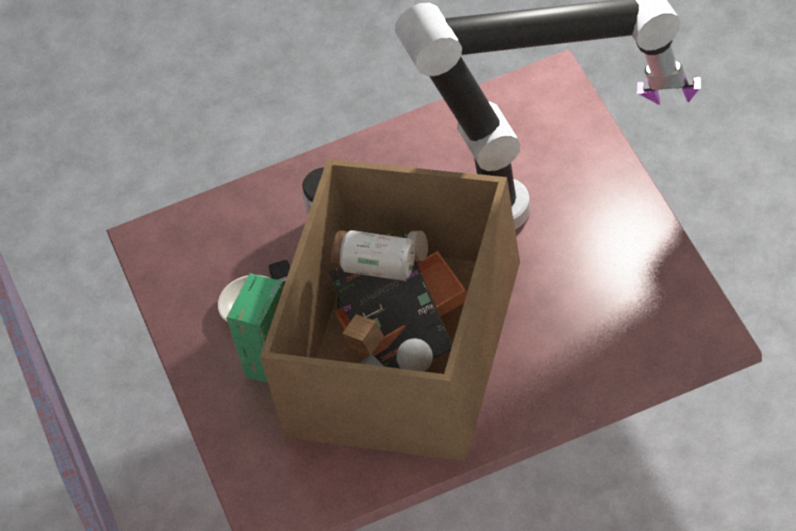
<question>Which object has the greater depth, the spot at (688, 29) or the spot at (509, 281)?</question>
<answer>the spot at (688, 29)</answer>
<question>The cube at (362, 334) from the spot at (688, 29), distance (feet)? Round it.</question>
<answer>6 feet</answer>
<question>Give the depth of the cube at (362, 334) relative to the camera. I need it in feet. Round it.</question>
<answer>12 feet</answer>
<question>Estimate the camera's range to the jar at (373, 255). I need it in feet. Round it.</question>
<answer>12 feet</answer>
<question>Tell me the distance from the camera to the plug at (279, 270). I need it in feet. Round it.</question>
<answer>13 feet</answer>
